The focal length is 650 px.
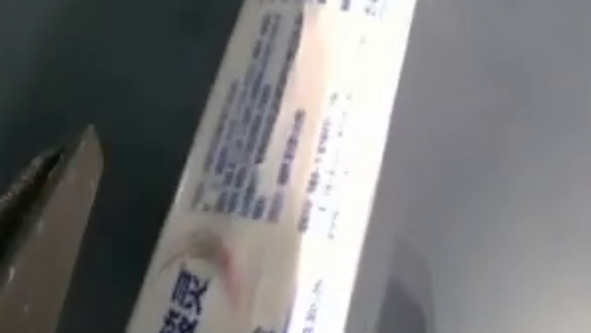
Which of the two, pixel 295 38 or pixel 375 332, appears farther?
pixel 375 332

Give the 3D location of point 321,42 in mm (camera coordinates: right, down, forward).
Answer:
(6, -29, 155)

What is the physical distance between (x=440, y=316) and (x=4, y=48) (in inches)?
6.75

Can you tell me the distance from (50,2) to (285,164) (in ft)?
0.469

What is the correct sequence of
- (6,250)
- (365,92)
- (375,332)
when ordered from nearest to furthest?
(6,250)
(365,92)
(375,332)

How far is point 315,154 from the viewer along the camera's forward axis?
0.464 feet

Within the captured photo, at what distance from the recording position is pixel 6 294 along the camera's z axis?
8.7 cm

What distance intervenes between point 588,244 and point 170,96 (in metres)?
0.141

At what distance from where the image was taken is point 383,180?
0.669 feet

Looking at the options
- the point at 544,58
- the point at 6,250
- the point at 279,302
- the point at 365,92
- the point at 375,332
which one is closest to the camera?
the point at 6,250

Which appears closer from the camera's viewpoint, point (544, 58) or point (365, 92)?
point (365, 92)

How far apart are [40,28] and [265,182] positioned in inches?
5.41

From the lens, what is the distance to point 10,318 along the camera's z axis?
0.088 m

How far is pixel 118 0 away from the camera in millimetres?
238

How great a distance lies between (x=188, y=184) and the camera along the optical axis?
0.142m

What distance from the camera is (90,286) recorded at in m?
0.193

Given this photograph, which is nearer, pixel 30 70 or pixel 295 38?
pixel 295 38

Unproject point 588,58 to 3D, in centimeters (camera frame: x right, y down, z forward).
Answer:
(10.1, -3.7, 22.4)

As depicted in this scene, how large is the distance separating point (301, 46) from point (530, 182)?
3.67 inches

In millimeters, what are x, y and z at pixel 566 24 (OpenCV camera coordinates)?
(95, -50, 230)

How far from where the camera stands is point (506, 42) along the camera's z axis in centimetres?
22.7

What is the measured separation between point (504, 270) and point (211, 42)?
0.404 ft

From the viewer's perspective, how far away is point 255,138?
0.143 meters
